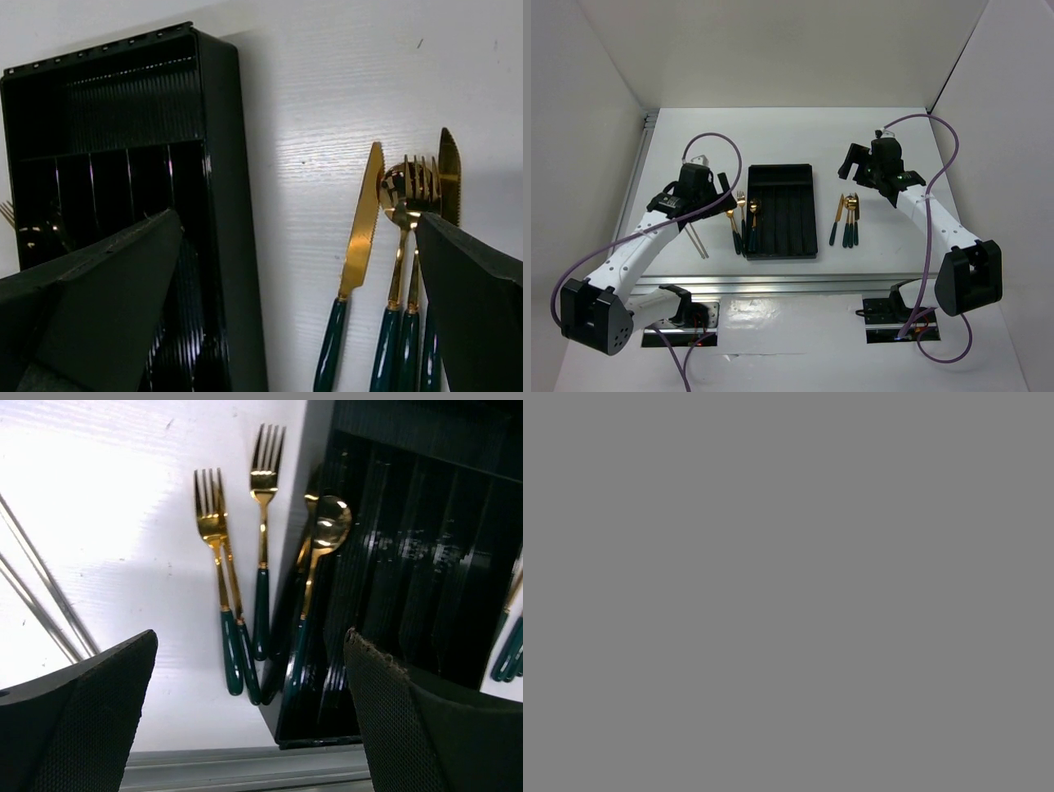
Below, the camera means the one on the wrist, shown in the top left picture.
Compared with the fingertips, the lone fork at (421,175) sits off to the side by 0.076 metres to the right.
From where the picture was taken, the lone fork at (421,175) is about 0.269 metres away.
